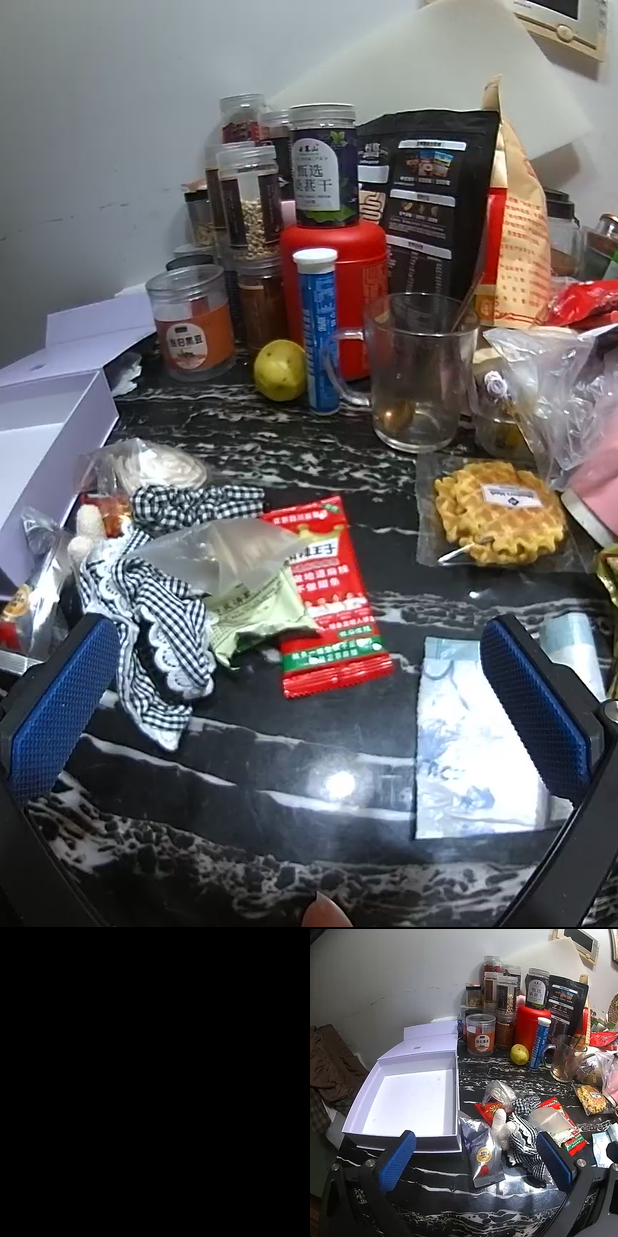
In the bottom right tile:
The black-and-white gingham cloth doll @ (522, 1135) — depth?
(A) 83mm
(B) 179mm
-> (B)
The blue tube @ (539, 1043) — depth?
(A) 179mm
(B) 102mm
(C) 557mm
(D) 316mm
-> (D)
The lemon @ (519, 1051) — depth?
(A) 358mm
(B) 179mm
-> (A)
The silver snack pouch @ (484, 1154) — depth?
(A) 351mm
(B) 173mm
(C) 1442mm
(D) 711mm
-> (B)
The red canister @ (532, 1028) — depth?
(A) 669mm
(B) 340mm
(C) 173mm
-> (B)
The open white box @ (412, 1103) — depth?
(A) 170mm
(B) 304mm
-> (B)
